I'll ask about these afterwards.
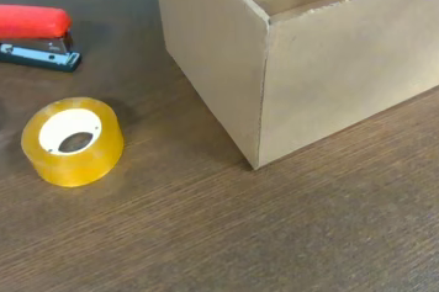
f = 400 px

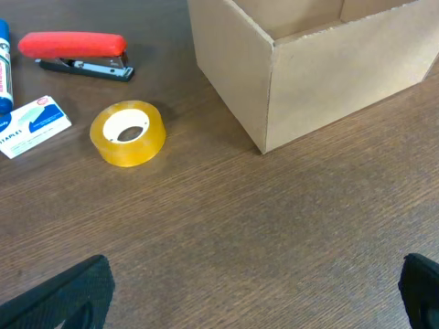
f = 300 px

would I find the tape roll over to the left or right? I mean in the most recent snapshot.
left
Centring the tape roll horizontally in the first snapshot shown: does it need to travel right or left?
right
